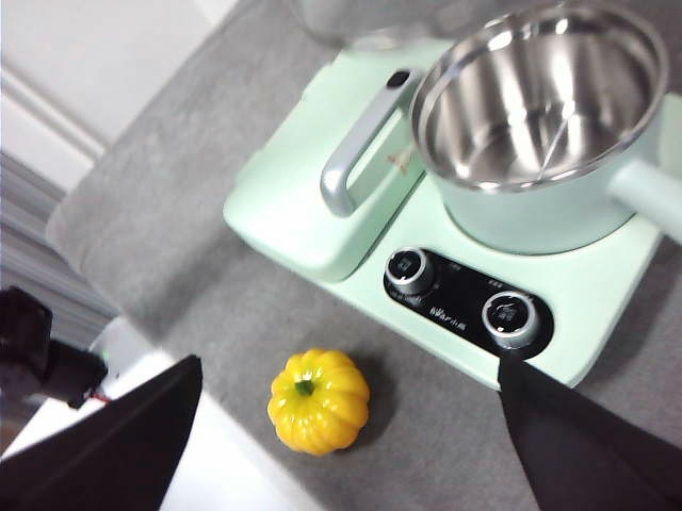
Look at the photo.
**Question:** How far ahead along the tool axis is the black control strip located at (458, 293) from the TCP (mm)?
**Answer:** Looks like 213 millimeters.

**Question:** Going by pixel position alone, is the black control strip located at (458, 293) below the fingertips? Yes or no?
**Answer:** No.

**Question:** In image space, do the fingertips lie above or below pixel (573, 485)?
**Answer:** In the picture, the fingertips are above pixel (573, 485).

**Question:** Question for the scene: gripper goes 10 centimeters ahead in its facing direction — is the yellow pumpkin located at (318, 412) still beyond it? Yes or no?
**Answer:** Yes.

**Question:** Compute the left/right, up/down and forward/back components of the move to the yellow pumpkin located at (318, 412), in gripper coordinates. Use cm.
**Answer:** It's 2.4 centimeters left, 17.1 centimeters down and 19.1 centimeters forward in the gripper's frame.

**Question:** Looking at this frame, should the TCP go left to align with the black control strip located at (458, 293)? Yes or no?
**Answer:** No.

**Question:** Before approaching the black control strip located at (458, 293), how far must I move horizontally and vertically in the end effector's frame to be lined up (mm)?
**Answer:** Go 79 millimeters right and 82 millimeters down.

